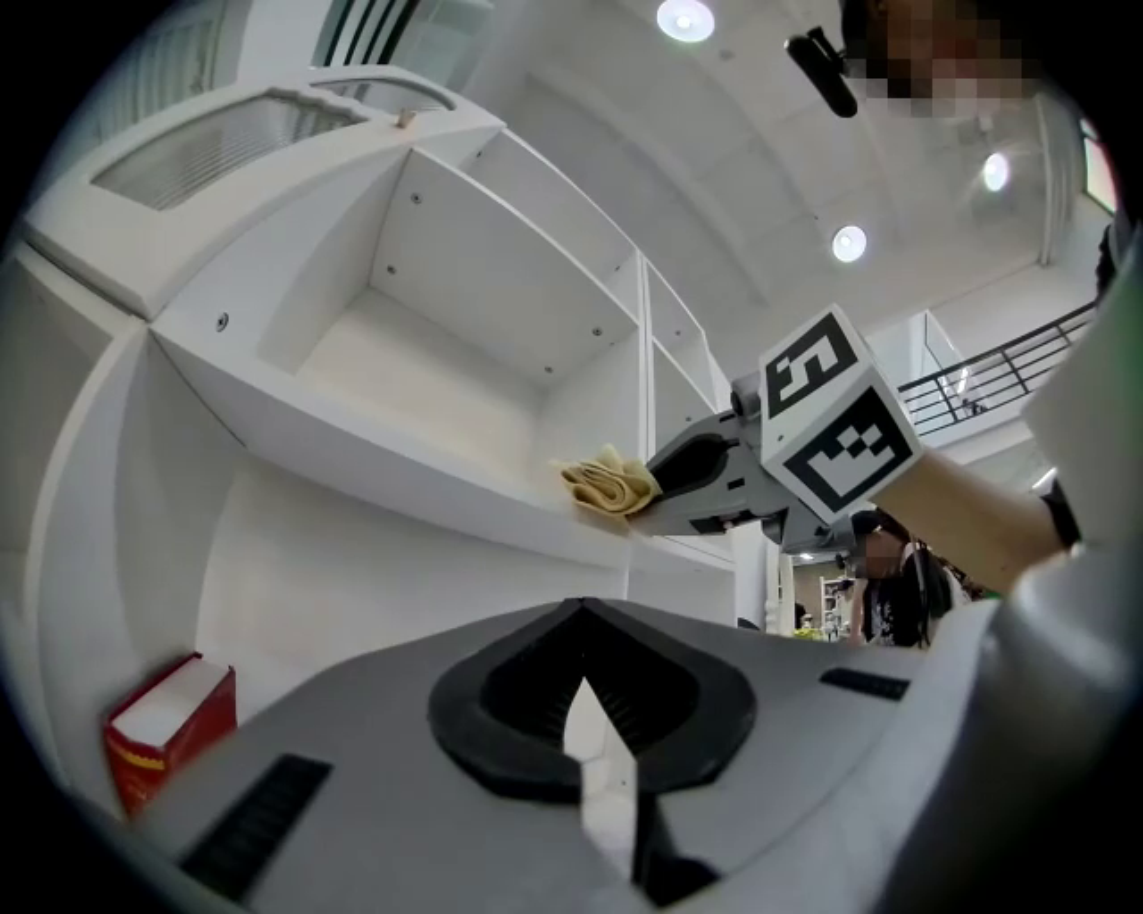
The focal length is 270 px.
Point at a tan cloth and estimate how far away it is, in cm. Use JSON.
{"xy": [617, 486], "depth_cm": 20.3}
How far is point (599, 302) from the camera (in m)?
0.353
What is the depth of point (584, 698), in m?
0.424
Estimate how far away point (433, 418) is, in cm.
38.1
